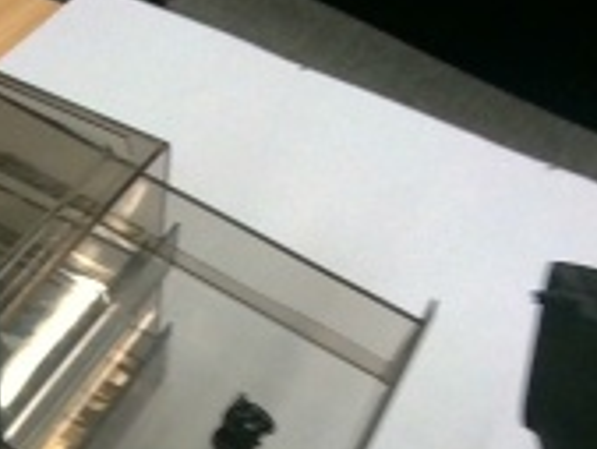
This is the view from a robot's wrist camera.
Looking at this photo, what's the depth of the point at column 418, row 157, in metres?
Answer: 0.367 m
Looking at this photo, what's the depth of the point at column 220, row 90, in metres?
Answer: 0.378 m
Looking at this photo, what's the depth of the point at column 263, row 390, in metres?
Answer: 0.192 m
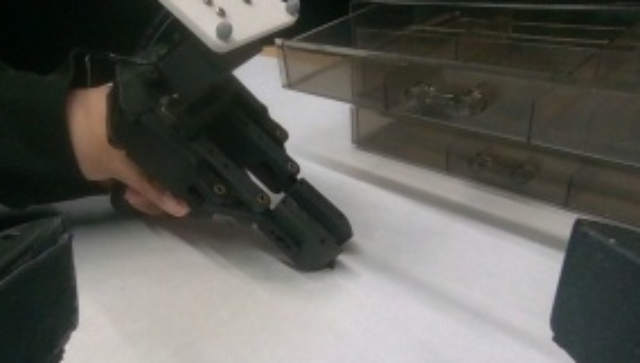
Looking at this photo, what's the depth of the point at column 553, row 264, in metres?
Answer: 0.250 m
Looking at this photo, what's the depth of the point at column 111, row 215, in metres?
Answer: 0.317 m
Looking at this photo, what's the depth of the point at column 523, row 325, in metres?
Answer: 0.217 m
